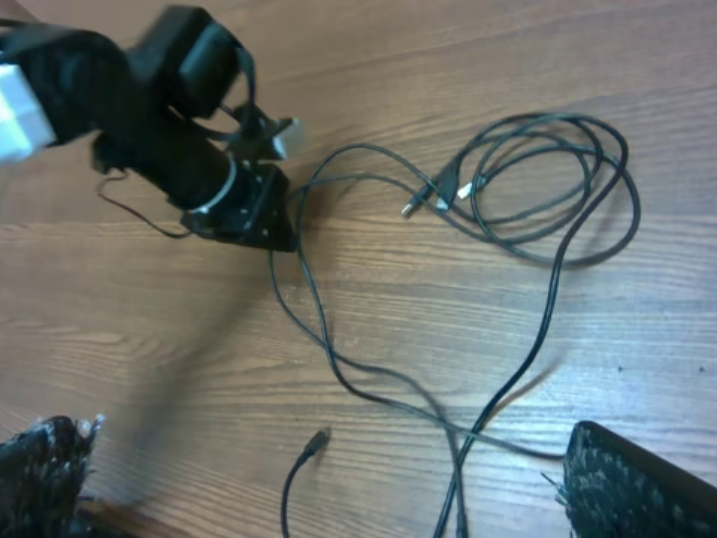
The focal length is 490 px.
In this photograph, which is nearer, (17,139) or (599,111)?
(17,139)

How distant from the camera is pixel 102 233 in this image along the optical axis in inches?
27.77

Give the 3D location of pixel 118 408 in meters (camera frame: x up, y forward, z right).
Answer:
(-0.170, 0.574, -0.292)

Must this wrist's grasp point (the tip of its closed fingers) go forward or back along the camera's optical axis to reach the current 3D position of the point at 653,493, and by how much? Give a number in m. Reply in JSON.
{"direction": "back", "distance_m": 0.023}

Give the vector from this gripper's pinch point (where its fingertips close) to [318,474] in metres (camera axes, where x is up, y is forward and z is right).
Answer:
(-0.155, 0.350, -0.031)

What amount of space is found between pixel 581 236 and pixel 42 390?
69.5 centimetres

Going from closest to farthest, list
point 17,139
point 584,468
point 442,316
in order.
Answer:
point 584,468 < point 17,139 < point 442,316

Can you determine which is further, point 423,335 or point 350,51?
point 350,51

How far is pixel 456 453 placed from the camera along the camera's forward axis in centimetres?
40.3

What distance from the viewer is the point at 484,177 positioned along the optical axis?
47.6 centimetres

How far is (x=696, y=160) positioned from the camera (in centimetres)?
40.5

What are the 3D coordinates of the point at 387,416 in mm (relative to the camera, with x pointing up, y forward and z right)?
(-132, 436, 26)

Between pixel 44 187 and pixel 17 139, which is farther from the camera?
pixel 44 187

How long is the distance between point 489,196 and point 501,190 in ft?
0.039

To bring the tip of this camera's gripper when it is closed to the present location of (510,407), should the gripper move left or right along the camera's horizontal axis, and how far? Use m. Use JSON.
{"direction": "right", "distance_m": 0.127}

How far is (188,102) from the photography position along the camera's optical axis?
352 mm

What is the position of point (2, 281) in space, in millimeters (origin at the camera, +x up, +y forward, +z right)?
(-21, 780, -601)

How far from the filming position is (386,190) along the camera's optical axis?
519 mm

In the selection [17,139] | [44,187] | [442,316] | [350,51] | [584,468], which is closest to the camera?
[584,468]

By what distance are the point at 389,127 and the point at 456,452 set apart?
1.131 ft

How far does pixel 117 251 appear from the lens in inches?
26.63

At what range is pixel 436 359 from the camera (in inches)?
17.16

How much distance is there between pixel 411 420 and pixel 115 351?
40.4 centimetres

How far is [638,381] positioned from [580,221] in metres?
0.138

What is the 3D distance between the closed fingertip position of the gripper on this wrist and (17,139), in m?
0.281

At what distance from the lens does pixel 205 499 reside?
0.484 metres

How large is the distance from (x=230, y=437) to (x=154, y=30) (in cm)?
38.1
